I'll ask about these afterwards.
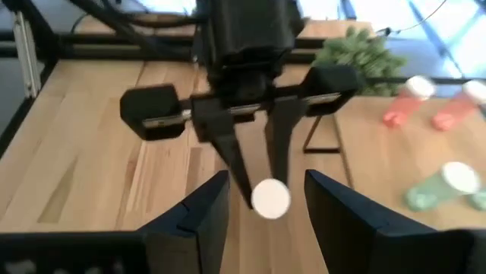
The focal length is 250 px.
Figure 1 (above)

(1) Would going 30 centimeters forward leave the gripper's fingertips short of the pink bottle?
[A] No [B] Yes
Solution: [A] No
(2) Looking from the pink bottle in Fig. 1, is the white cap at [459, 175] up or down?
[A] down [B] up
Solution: [A] down
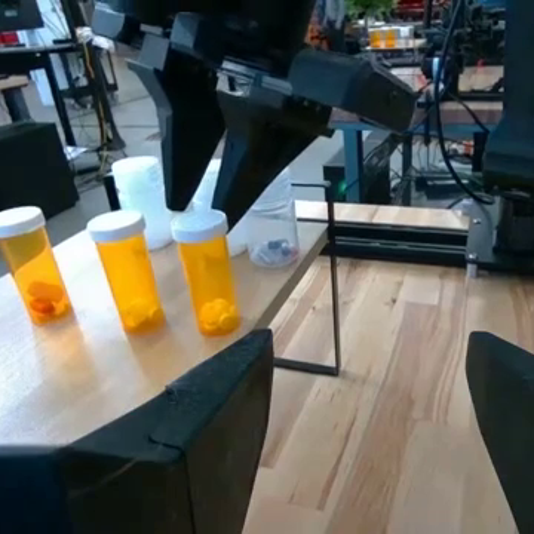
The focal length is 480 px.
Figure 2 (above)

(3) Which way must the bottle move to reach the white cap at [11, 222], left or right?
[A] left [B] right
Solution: [A] left
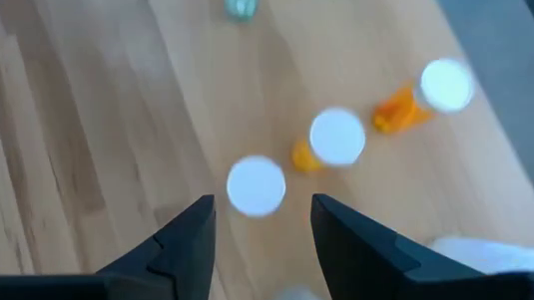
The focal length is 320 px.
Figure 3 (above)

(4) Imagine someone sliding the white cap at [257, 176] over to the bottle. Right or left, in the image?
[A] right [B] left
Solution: [A] right
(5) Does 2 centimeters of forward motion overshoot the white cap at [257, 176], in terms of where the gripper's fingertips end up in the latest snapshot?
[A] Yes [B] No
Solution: [B] No
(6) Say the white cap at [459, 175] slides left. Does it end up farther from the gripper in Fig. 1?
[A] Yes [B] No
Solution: [B] No
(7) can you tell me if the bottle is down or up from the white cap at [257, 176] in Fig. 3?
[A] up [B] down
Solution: [A] up
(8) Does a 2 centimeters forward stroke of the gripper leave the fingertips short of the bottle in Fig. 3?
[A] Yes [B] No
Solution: [A] Yes
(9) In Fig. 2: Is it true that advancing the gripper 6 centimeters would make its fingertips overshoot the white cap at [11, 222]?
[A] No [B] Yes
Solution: [A] No
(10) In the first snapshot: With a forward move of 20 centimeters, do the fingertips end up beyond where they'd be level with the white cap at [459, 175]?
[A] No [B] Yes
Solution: [B] Yes
